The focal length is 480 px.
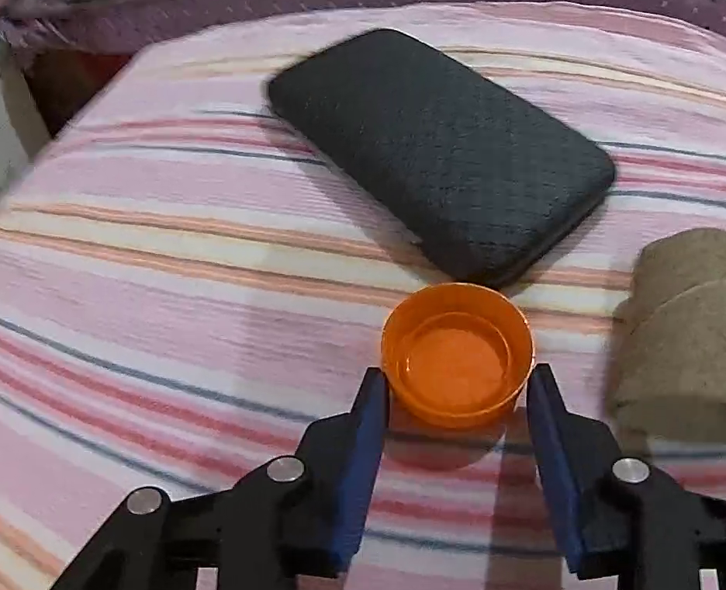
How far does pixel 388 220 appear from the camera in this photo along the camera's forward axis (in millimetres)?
169

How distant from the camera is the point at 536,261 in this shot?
148 mm

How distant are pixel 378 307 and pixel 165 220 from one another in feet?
0.323

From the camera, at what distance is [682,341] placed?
9.0cm

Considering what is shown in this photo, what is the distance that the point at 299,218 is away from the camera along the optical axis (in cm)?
17.4

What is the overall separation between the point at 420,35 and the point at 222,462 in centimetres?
22.7

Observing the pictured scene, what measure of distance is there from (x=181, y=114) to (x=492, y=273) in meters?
0.185

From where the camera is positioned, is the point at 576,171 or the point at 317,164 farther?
the point at 317,164

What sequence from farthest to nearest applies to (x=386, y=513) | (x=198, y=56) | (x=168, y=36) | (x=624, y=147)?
(x=168, y=36) → (x=198, y=56) → (x=624, y=147) → (x=386, y=513)

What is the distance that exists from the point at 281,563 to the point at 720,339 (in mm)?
100

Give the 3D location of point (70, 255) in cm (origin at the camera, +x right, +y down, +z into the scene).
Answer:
(-12.7, -1.4, 17.8)

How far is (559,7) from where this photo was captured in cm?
22.9

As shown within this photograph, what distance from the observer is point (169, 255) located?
171mm

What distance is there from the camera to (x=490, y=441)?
0.389ft

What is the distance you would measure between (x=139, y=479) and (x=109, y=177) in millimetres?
149

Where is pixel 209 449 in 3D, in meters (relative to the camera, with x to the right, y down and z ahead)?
(-0.044, 0.043, 0.126)

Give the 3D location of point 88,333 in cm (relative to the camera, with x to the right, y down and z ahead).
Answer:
(-10.1, 1.5, 15.4)

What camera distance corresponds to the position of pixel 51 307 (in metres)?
0.163

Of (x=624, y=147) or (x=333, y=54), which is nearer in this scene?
(x=624, y=147)

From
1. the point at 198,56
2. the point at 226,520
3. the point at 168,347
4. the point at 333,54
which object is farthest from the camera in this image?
the point at 198,56

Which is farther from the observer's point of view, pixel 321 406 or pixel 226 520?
pixel 321 406

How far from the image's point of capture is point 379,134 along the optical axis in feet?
0.579

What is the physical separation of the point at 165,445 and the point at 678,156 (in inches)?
8.70
